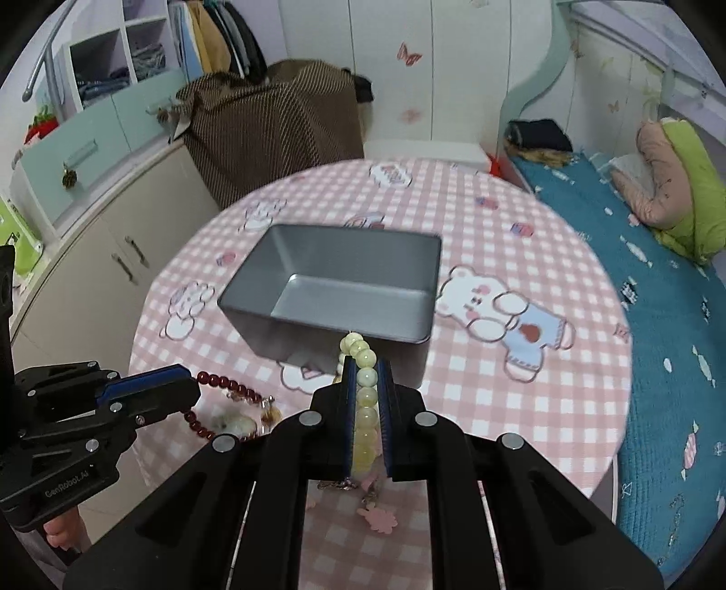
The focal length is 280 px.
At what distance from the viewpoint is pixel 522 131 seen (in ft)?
3.198

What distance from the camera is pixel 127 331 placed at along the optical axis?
0.592 metres

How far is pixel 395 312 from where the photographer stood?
0.773ft

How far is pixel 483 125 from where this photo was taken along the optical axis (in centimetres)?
119.4

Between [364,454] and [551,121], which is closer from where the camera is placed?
[364,454]

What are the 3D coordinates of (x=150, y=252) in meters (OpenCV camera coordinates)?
(-0.657, -0.134, 0.677)

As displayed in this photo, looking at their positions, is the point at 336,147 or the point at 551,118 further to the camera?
the point at 551,118

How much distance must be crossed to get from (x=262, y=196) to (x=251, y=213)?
0.052m

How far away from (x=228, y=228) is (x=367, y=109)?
127.2 centimetres

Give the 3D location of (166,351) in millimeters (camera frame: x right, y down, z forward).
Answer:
(-202, 58, 232)

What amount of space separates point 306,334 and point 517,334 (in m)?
0.169

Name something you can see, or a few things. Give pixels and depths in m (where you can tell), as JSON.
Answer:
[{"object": "pale yellow bead bracelet", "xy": [363, 386]}, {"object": "open grey rectangular metal tin", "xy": [336, 282], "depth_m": 0.266}]

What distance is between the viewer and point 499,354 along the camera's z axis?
0.200 metres

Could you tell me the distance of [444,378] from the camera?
7.68 inches

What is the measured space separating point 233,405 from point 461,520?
0.200 m

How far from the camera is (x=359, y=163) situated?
1.463 ft

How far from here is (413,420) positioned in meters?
0.078

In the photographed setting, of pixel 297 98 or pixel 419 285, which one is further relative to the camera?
pixel 297 98
